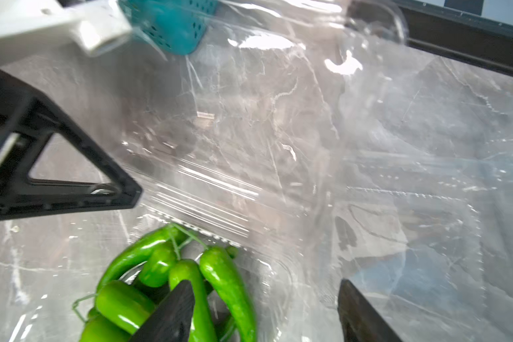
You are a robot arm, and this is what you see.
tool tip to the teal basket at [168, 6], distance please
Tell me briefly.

My estimate: 23.1 centimetres.

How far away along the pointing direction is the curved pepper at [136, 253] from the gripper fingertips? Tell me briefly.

Estimated 7.7 centimetres.

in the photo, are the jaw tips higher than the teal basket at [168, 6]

No.

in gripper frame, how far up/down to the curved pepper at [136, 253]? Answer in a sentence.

It's 6.1 centimetres down in the gripper's frame.

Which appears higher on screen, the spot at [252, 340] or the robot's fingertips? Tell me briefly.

In the frame, the robot's fingertips appear higher than the spot at [252, 340].

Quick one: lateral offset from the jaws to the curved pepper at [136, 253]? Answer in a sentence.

That's 11.1 centimetres to the left.

